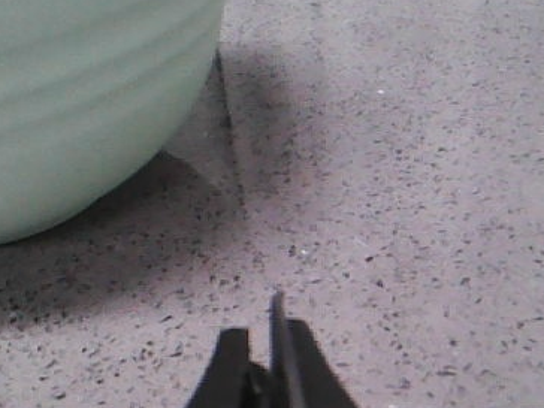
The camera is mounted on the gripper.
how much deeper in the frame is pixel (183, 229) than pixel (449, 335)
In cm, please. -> 4.8
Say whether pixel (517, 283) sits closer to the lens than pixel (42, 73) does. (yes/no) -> no
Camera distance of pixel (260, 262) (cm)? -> 22.4
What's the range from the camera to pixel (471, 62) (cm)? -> 32.3
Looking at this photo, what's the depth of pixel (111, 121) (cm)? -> 19.4
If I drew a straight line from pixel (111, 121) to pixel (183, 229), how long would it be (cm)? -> 5.8
